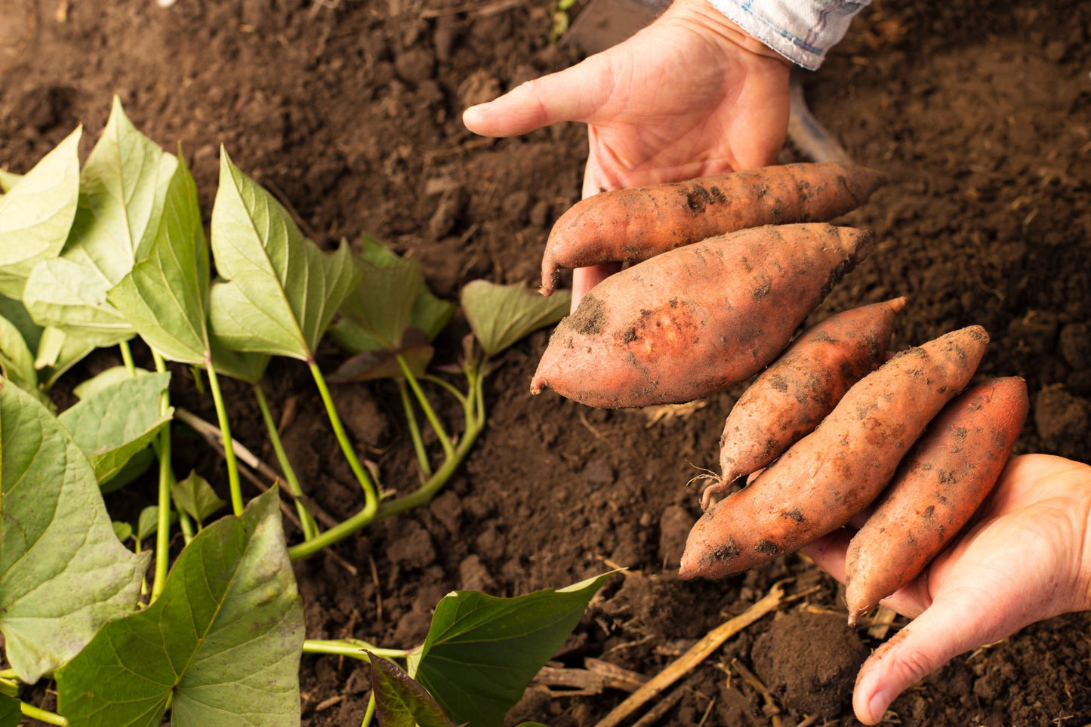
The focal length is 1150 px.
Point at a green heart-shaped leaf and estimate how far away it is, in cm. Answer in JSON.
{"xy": [173, 278], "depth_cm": 54.8}
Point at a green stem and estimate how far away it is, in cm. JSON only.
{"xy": [161, 496], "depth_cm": 55.6}
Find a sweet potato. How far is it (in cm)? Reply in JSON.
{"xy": [698, 211], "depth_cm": 53.2}
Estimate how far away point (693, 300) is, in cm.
49.7
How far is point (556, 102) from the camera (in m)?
0.521
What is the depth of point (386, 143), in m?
0.720
